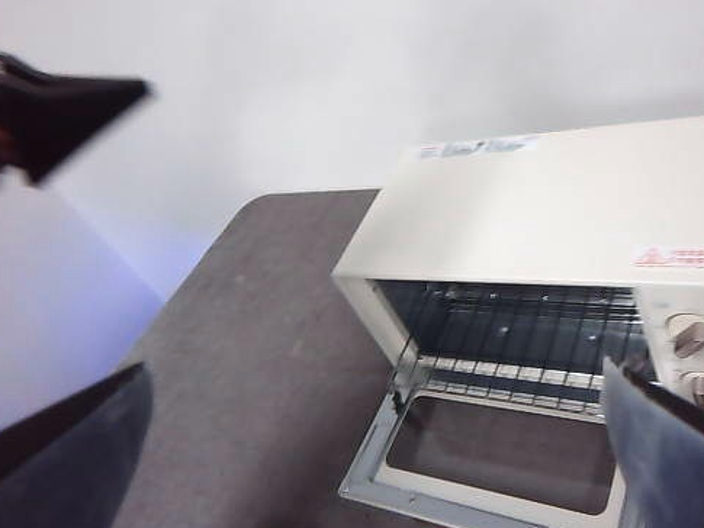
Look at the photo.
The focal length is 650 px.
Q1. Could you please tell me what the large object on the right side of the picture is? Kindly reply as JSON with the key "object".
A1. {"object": "toaster oven"}

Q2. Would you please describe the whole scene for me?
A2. A white toaster oven with its door open sits on a dark grey tabletop, and a wire rack is visible inside it. The wall behind is pale, with a bluish tint towards the left. Blurry gripper fingers show at the lower left and lower right edges, and a dark pointed shape is at the upper left.

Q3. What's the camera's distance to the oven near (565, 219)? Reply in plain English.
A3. Estimated at 22.0 in.

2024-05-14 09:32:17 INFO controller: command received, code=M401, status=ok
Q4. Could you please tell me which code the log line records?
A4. The code is M401.

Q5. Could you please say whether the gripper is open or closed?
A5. The gripper is open.

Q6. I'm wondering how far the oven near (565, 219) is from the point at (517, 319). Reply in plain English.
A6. Just about 7.2 in.

